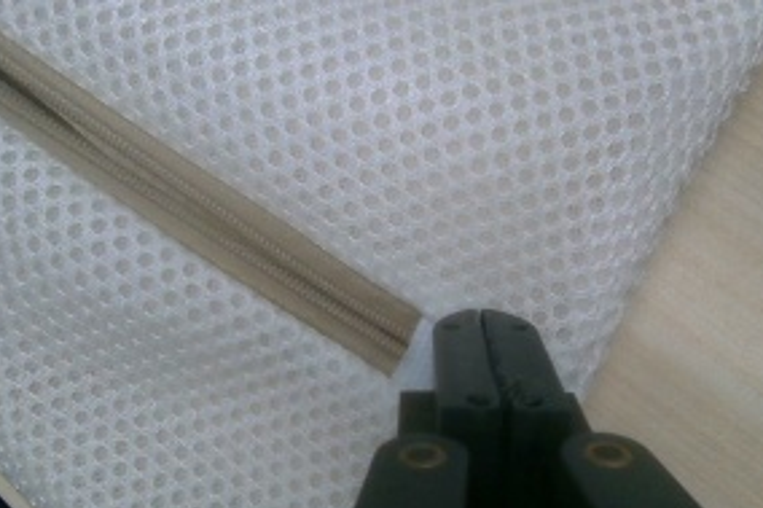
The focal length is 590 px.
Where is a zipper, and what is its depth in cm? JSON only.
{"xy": [208, 216], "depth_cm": 10.0}
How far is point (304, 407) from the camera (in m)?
0.094
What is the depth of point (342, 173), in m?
0.097
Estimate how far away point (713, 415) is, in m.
0.108
